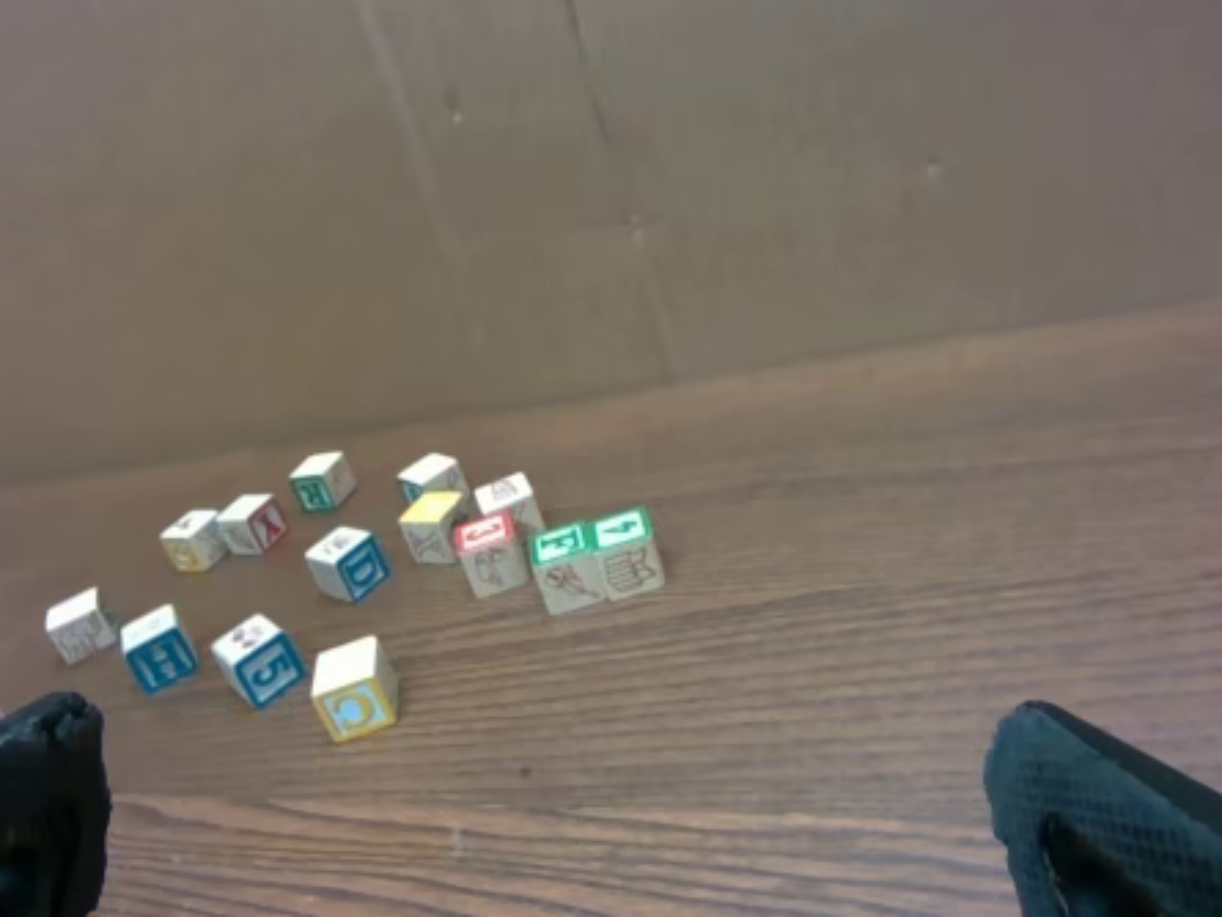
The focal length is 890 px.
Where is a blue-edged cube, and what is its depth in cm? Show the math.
Position in the image: (256, 657)
Endpoints: (236, 626), (282, 694)
Size in the image = √((282 − 236)² + (694 − 626)²) = 82 px
True size ≈ 4.2 cm
Depth = focal length × true size / size in the image = 890 × 4.2 / 82 = 45.6 cm
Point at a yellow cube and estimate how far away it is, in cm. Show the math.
Position in the image: (352, 693)
Endpoints: (340, 646), (369, 732)
Size in the image = √((369 − 340)² + (732 − 646)²) = 91 px
True size ≈ 4.1 cm
Depth = focal length × true size / size in the image = 890 × 4.1 / 91 = 40.1 cm
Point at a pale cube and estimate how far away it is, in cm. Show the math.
Position in the image: (487, 542)
Endpoints: (479, 519), (503, 589)
Size in the image = √((503 − 479)² + (589 − 519)²) = 74 px
True size ≈ 3.9 cm
Depth = focal length × true size / size in the image = 890 × 3.9 / 74 = 46.9 cm
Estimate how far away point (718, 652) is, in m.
0.38
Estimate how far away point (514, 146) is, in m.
0.61
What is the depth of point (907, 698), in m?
0.33
